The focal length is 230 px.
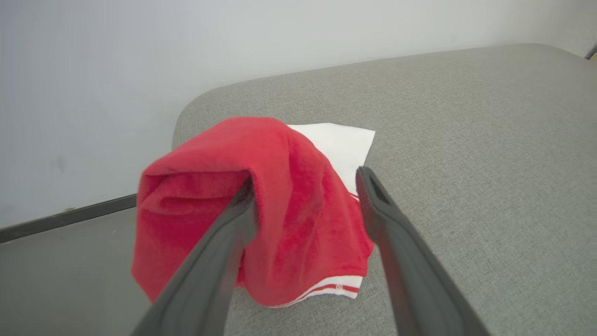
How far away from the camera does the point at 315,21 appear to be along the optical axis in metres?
0.40

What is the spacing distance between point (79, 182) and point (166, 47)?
0.41m

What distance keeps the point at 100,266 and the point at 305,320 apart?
542mm

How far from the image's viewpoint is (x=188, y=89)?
43.4 cm

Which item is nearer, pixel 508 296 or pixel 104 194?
pixel 508 296

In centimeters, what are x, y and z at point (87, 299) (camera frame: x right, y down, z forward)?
(-40.2, 26.2, 42.8)

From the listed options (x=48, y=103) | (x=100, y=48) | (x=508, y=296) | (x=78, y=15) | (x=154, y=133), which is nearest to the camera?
(x=508, y=296)

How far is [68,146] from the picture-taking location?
0.46m

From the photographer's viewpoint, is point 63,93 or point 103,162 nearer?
point 63,93

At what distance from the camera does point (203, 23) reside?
1.164 ft

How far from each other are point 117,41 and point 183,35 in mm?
96

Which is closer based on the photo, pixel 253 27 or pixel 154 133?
pixel 253 27

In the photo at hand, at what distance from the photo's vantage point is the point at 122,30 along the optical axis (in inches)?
13.08

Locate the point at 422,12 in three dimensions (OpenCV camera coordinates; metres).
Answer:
(0.244, -0.291, 0.436)

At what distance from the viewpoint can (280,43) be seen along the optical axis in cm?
41.1

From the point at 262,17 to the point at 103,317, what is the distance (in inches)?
24.02

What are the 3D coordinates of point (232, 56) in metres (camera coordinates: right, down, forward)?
(-0.111, -0.191, 0.408)

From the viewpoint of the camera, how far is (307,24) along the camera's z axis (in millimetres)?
397

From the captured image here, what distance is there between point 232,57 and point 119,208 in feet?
1.48

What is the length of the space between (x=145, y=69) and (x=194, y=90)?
0.08m

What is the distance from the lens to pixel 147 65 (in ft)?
1.25

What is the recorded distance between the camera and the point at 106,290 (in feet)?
1.45

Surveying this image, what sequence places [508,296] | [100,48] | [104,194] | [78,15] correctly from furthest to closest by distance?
1. [104,194]
2. [100,48]
3. [78,15]
4. [508,296]
